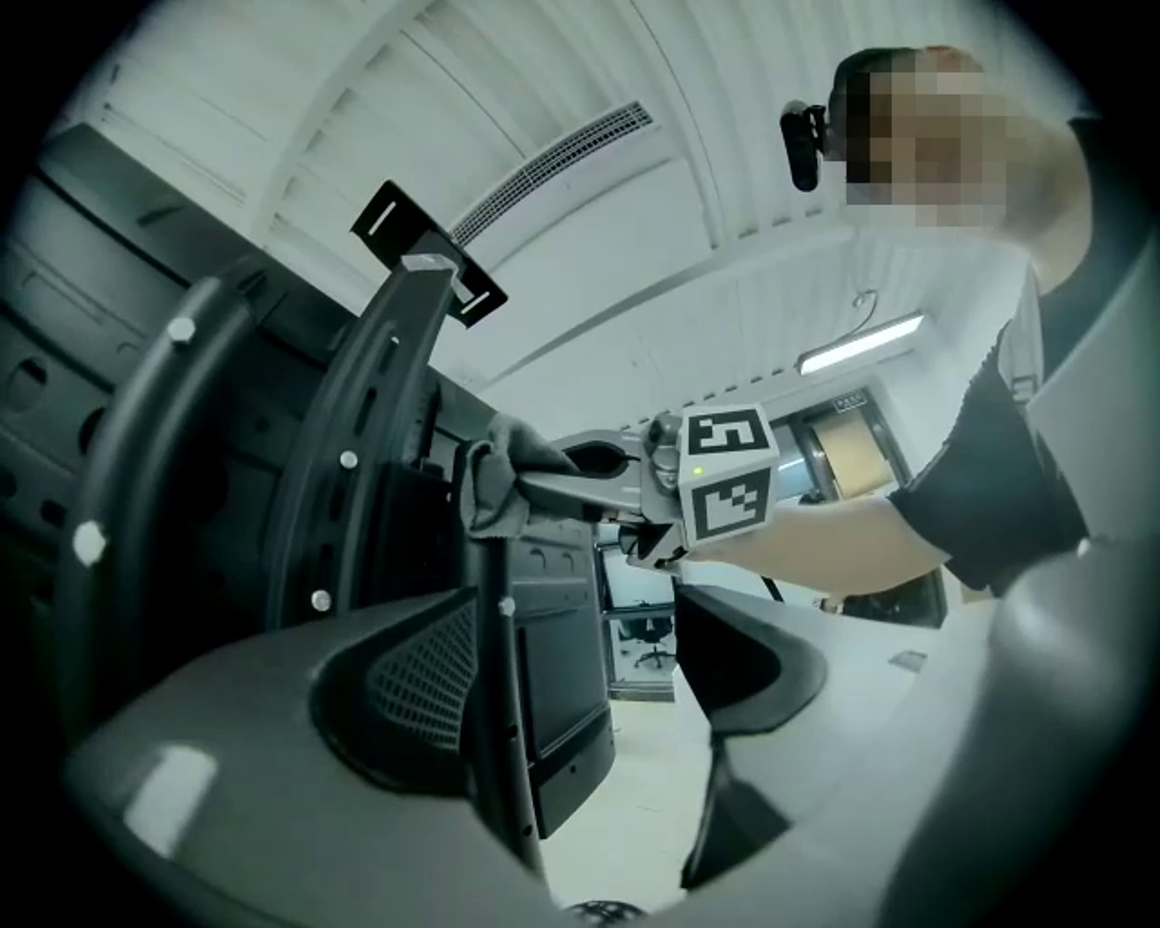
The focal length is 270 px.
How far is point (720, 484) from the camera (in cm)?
15.3
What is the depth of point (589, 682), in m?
0.443
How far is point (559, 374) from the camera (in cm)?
218.5
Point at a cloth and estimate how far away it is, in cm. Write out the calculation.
Location: (493, 508)
Endpoints: (468, 529), (541, 439)
Size in pixels = sqrt((541 - 468)**2 + (529 - 439)**2) = 116 px
True size ~ 8.7 cm
Distance from the camera = focal length * true size / size in pixels = 270 * 8.7 / 116 = 20.2 cm
